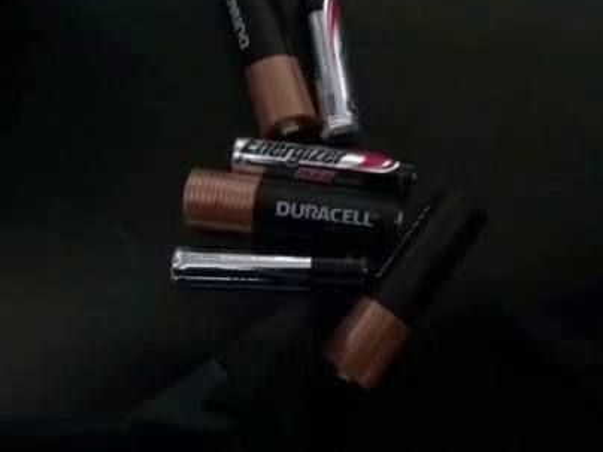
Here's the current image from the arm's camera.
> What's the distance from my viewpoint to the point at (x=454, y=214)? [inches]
~4.3 inches
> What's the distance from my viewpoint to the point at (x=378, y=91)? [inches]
~4.9 inches
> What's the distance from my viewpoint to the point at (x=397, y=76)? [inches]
~4.9 inches
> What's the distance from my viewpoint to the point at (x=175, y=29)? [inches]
~5.1 inches
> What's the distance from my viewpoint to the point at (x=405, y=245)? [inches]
~4.3 inches
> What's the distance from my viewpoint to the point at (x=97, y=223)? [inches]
~4.8 inches
